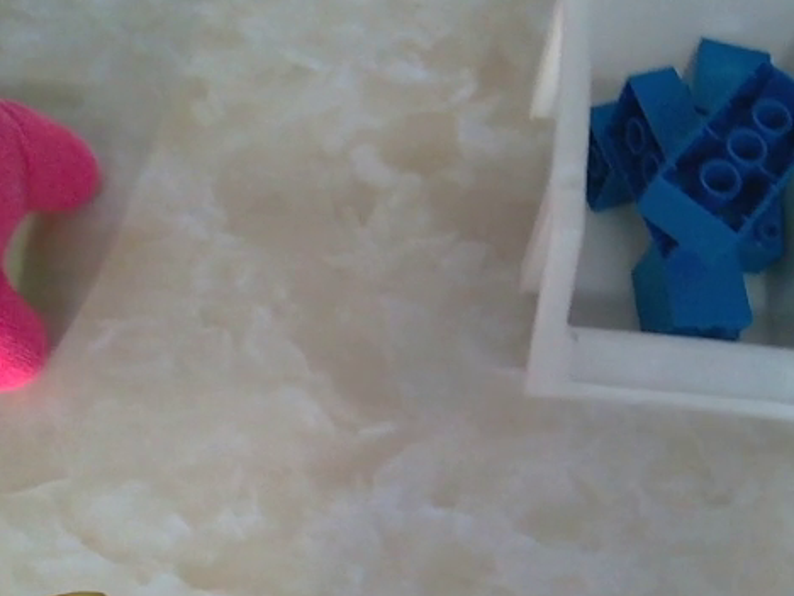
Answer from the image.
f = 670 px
Before the grasp: does the blue brick at x=713, y=192 fit within a 5 cm grip aperture?
Answer: yep
Check the length of the blue brick at x=713, y=192.
Answer: 6.6 cm
How far is the blue brick at x=713, y=192 from where the picture was taken?
Answer: 20.3 cm
